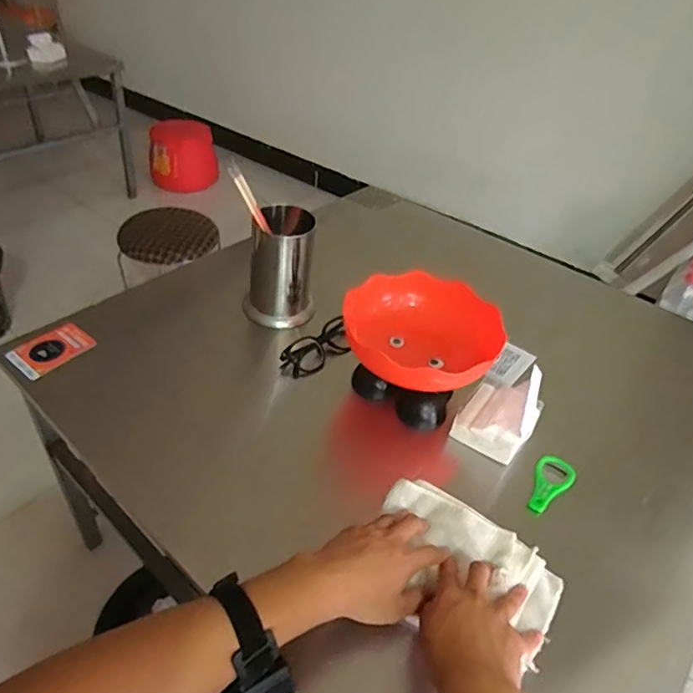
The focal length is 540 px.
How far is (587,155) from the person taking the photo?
2.108 metres

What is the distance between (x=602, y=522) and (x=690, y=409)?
218mm

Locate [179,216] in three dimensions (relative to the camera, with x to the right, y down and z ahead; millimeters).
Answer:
(-516, -399, 1630)

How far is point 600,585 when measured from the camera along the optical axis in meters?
0.800

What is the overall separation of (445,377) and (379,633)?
0.305m

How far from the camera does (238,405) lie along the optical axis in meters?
1.053

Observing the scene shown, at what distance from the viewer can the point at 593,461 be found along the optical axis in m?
0.881

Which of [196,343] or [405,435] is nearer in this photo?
[405,435]

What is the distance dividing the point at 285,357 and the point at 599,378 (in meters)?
0.517

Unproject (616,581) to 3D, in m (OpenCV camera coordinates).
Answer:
(0.387, 0.337, 0.789)

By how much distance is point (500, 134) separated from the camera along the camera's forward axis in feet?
7.615

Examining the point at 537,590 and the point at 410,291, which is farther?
the point at 410,291

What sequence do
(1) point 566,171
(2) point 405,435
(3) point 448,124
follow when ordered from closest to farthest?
(2) point 405,435
(1) point 566,171
(3) point 448,124

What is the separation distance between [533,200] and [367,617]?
2.182 metres

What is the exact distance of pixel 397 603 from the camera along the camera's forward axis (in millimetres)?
494

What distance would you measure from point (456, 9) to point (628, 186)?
0.971 meters

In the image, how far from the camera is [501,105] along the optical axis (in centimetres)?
224.7

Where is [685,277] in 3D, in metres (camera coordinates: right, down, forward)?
(0.892, -0.182, 1.454)

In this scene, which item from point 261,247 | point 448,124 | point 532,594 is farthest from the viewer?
point 448,124

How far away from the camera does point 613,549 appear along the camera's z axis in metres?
0.813

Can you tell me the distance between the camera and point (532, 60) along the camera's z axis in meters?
2.083

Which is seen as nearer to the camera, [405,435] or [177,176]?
[405,435]

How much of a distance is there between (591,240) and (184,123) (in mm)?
1831
